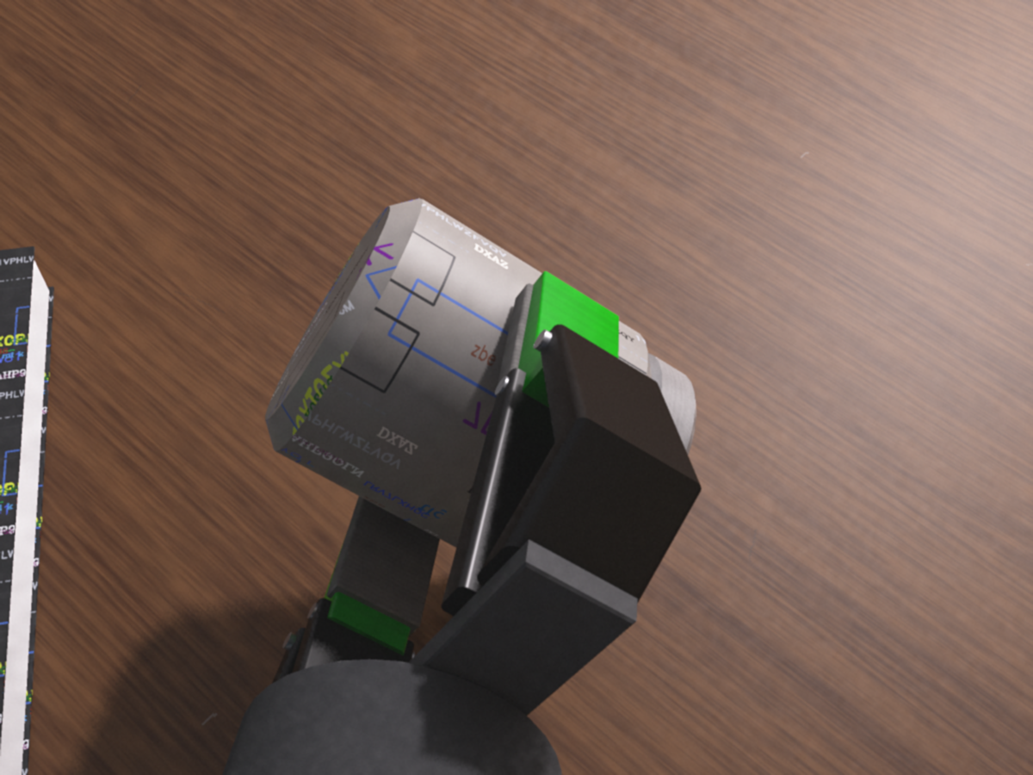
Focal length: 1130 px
Seen from the camera, the surface at (345, 307) lies at a depth of twenty-seven centimetres.
The image puts the surface at (11, 286) at a depth of forty centimetres.
The surface at (365, 650) appears at a camera distance of twenty-nine centimetres.
